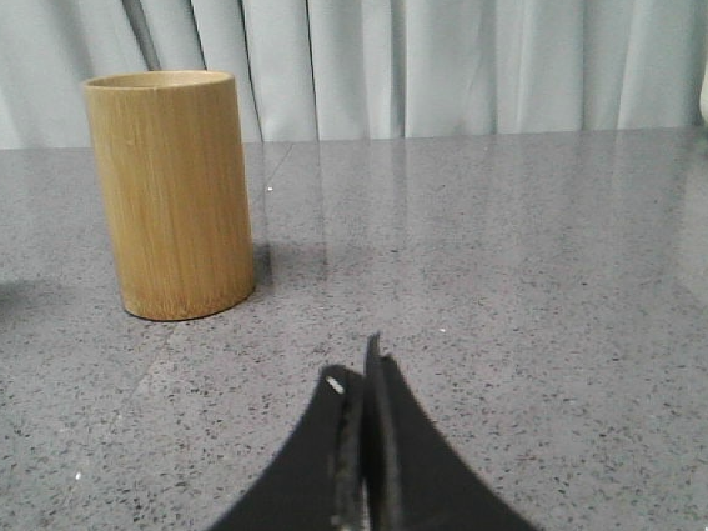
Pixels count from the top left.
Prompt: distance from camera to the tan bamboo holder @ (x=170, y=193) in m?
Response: It's roughly 0.321 m from the lens.

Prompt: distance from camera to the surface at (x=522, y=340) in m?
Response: It's roughly 0.317 m from the lens.

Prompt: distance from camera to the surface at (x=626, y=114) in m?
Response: It's roughly 0.721 m from the lens.

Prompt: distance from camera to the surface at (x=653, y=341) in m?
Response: It's roughly 0.310 m from the lens.

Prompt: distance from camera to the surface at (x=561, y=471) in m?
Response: It's roughly 0.233 m from the lens.

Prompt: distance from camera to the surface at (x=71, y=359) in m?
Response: It's roughly 0.320 m from the lens.

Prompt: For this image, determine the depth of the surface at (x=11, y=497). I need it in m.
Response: I'd say 0.234 m.

